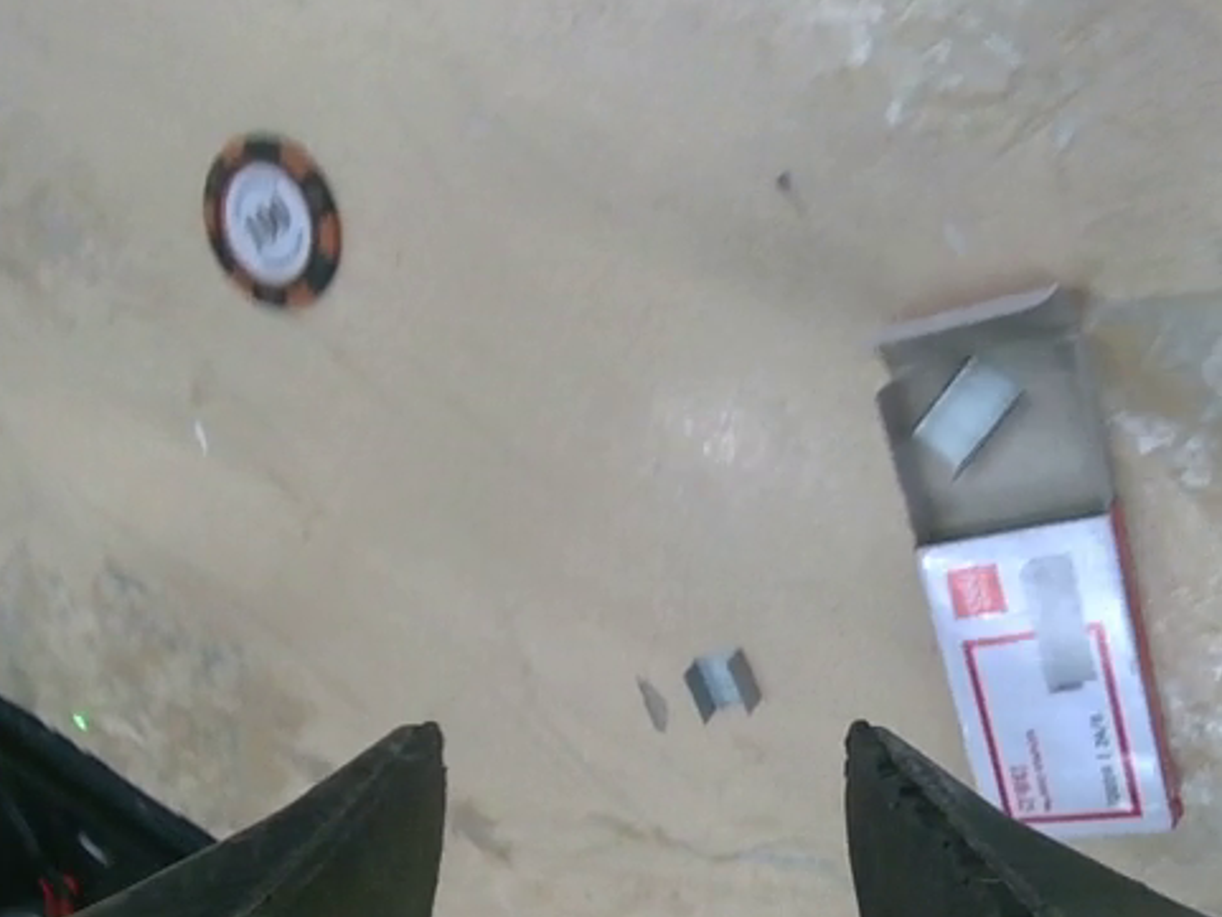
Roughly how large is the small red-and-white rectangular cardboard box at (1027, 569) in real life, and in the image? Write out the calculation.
Actual size ~ 10.9 cm
Opposite edges: (966, 307), (1090, 834)
Size in pixels = sqrt((1090 - 966)**2 + (834 - 307)**2) = 541 px
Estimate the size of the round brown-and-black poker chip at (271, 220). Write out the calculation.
Actual size ~ 4.1 cm
Opposite edges: (243, 135), (300, 306)
Size in pixels = sqrt((300 - 243)**2 + (306 - 135)**2) = 180 px
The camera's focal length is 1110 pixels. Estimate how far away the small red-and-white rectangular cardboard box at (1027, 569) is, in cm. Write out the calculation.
Depth = focal length * actual size / size in pixels = 1110 * 10.9 / 541 = 22.4 cm
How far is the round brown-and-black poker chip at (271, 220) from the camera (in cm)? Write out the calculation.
Depth = focal length * actual size / size in pixels = 1110 * 4.1 / 180 = 25.3 cm
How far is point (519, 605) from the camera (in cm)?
28.2
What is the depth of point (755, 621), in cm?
25.5
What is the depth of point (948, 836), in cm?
10.0
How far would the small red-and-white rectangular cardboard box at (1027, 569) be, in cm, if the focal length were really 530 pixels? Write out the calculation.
Depth = focal length * actual size / size in pixels = 530 * 10.9 / 541 = 10.7 cm
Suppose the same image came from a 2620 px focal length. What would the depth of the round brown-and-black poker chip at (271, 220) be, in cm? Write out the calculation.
Depth = focal length * actual size / size in pixels = 2620 * 4.1 / 180 = 59.7 cm
